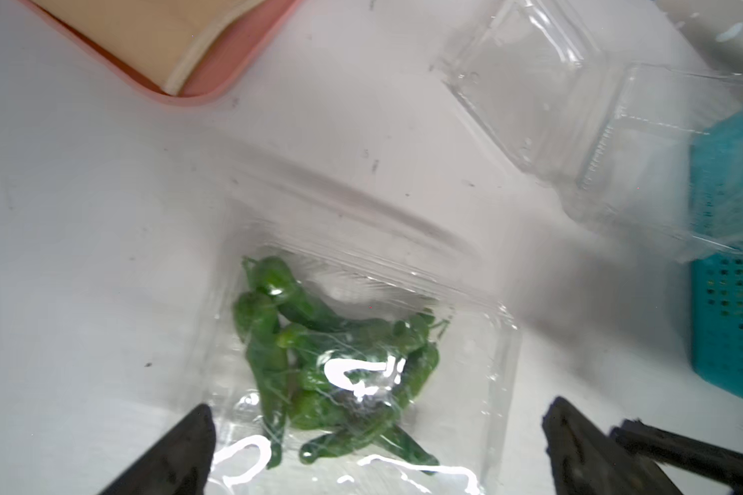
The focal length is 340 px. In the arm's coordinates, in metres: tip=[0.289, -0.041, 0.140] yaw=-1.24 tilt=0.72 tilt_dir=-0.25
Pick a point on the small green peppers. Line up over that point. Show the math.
Small green peppers: at (307, 350)
Spot straight below the gripper: (300, 352)
Error right in the picture ≈ 0.004 m
Error up in the picture ≈ 0.001 m
Picture right, in the arm's axes = (cos(yaw), sin(yaw)) = (cos(-1.24), sin(-1.24)) = (0.325, -0.946)
Picture up, in the arm's axes = (-sin(yaw), cos(yaw)) = (0.946, 0.325)
Move = error right · picture right + error up · picture up = 0.004 · (0.325, -0.946) + 0.001 · (0.946, 0.325) = (0.002, -0.003) m
Goal = tip + move = (0.289, -0.041) + (0.002, -0.003) = (0.291, -0.044) m
Distance to move = √(0.002² + (-0.003)²) = 0.004 m
Lined up before moving (within 0.02 m)? 0.004 < 0.02, so yes
